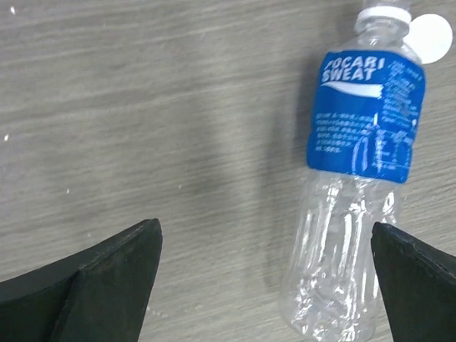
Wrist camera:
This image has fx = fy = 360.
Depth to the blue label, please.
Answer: approx. 188 mm
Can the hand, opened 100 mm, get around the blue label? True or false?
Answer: true
